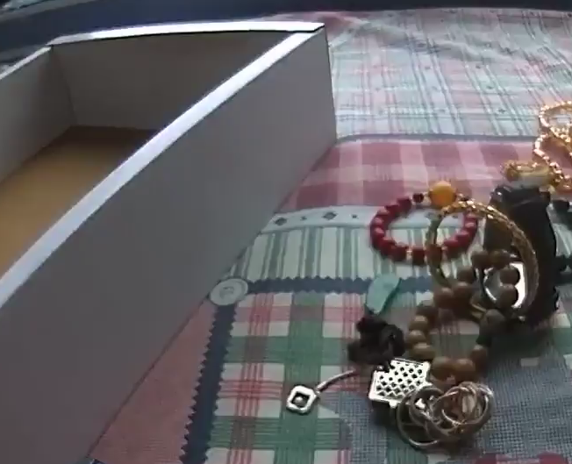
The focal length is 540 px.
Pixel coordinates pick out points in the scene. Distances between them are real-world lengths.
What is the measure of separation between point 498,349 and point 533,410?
3.9 cm

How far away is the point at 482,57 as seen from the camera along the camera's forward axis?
0.528 m

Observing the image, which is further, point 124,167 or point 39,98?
point 39,98

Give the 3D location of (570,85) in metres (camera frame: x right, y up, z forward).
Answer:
(0.270, 0.152, 0.463)

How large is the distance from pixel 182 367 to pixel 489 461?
0.159 meters

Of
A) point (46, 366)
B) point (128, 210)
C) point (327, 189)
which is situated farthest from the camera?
point (327, 189)

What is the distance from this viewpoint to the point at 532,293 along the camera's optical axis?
9.43 inches

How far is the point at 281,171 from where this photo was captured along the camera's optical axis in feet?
1.183

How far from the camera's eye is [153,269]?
10.39 inches

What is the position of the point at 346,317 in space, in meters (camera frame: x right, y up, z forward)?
(0.032, -0.045, 0.282)

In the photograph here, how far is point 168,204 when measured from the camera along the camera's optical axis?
266 mm

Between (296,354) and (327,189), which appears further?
(327,189)

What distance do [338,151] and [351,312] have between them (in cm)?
16.8

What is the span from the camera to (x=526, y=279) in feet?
0.779

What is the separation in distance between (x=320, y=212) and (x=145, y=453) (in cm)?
19.0

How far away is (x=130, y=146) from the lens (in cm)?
47.9

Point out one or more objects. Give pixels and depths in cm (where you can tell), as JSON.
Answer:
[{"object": "long white box", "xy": [13, 293], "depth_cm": 18.9}, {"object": "red bead bracelet", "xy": [421, 229]}, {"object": "gold chain", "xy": [561, 145]}]

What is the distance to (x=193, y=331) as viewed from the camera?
291 mm
